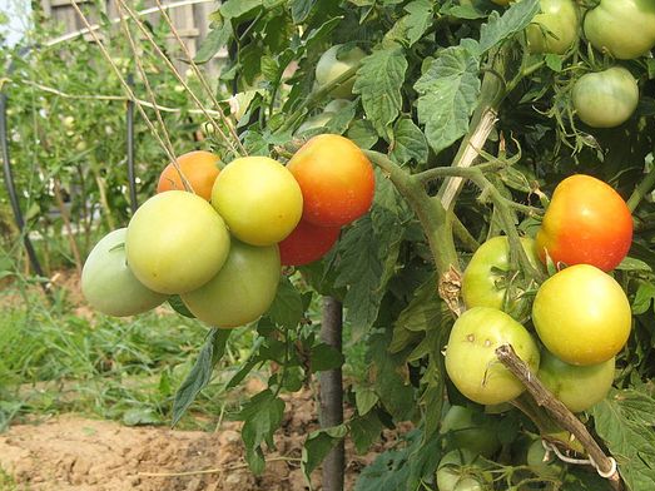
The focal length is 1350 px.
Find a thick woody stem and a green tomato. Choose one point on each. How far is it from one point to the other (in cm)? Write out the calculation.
Thick woody stem: at (557, 411), depth ≈ 99.6 cm
Green tomato: at (175, 242), depth ≈ 87.8 cm
Offset in the image plane ≈ 29.1 cm
Depth offset = 99.6 − 87.8 = 11.8 cm
Total distance = √(offset in the image plane² + depth offset²) = √(29.1² + 11.8²) = 31.4 cm
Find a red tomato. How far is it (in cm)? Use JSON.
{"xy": [585, 224], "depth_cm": 97.5}
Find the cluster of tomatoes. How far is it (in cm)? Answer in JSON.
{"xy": [229, 232], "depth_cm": 92.4}
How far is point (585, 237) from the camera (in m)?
0.975
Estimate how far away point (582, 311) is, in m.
0.934
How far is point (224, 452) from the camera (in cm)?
185.9
